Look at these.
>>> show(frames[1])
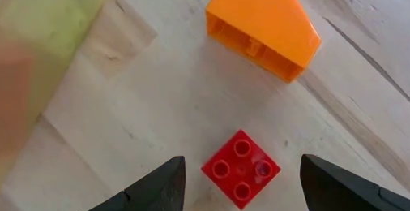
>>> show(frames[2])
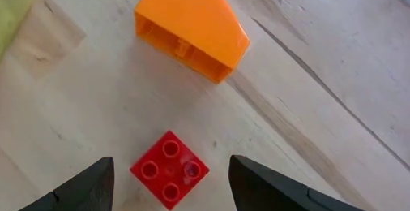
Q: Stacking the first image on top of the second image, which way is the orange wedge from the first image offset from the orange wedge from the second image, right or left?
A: right
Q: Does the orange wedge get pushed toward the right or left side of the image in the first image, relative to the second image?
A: right
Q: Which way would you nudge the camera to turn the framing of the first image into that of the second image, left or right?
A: right
